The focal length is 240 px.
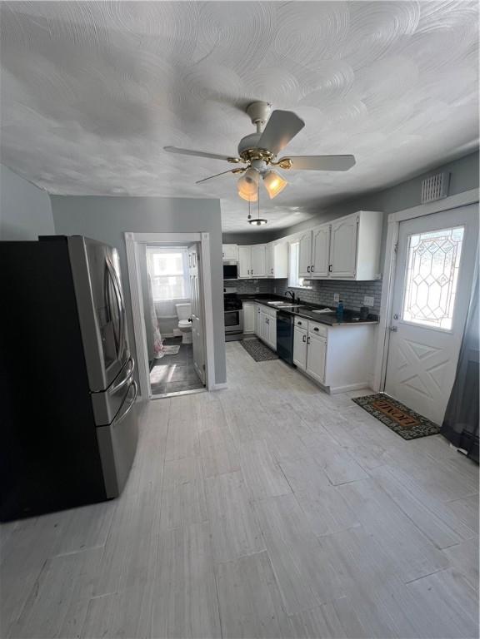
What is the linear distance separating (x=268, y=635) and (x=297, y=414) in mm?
1747

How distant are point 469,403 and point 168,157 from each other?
3.17m

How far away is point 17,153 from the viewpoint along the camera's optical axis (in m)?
1.77

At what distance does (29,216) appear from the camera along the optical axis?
91.0 inches

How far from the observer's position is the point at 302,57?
3.43 ft

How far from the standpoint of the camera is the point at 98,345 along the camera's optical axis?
5.04ft

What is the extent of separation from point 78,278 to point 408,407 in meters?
3.37

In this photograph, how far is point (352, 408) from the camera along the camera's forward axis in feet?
9.10

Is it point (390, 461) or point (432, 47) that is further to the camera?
point (390, 461)

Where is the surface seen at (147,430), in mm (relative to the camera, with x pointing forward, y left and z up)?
(2510, 955, -1144)

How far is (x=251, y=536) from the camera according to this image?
4.82 feet

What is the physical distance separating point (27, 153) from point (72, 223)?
1.02 metres

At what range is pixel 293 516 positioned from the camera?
1.58m

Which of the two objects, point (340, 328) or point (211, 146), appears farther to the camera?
point (340, 328)

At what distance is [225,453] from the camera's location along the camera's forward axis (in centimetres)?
216

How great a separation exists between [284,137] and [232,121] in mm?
560

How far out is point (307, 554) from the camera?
136 centimetres

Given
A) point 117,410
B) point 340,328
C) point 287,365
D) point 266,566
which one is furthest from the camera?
point 287,365

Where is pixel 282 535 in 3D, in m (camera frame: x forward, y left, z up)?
(1.47, -0.25, -1.30)

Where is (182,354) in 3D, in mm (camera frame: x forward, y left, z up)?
(4762, 1130, -691)

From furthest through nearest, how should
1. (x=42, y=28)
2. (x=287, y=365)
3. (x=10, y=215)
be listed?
(x=287, y=365) > (x=10, y=215) > (x=42, y=28)

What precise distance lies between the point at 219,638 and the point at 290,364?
321 centimetres

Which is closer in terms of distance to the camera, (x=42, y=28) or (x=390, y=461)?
(x=42, y=28)
